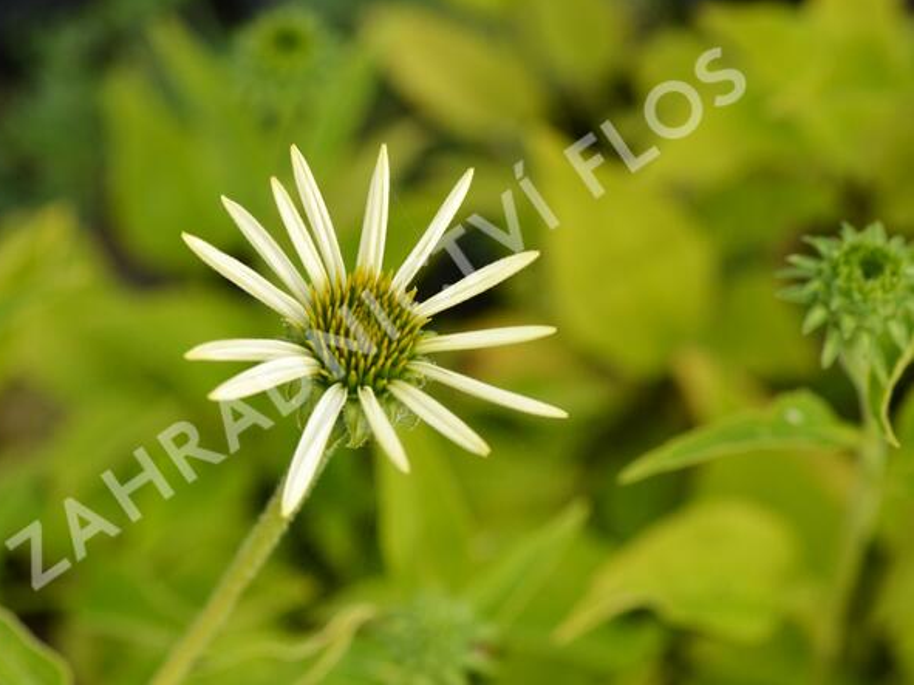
Estimate, in the real 3D scene, the distance from the white petal @ (x=487, y=391) to the flower head @ (x=358, y=327). Roughly is fine. 3 cm.
Of the two, the flower head @ (x=358, y=327) and the yellow-green leaf @ (x=696, y=575), which is closest to the camera? The flower head.
Quick one: depth of the white petal @ (x=487, y=391)? Roughly is fine. 31 cm.
I want the one farther from the camera, the green leaf @ (x=753, y=435) or the surface at (x=305, y=42). The surface at (x=305, y=42).
If I'm looking through this camera, how far away is the flower center disc? Roughly is fine. 32 cm.
